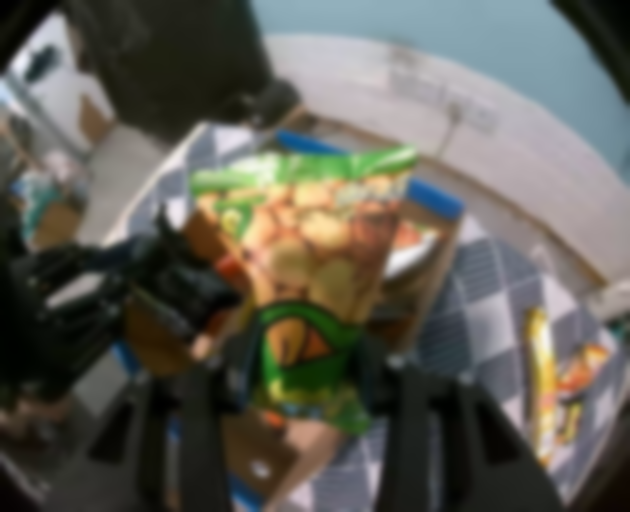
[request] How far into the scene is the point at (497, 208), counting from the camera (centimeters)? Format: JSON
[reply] {"answer_cm": 64.6}
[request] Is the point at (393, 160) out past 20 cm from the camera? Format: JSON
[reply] {"answer": false}
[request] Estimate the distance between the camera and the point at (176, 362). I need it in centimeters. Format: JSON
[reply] {"answer_cm": 25.7}
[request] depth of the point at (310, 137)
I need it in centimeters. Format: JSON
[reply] {"answer_cm": 91.6}
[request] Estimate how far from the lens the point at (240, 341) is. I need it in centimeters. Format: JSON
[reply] {"answer_cm": 8.9}
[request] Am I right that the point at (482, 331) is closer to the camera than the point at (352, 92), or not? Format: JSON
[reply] {"answer": true}
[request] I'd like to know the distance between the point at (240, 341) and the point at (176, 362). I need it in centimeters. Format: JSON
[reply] {"answer_cm": 24.1}
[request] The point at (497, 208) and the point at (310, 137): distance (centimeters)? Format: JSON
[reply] {"answer_cm": 77.6}
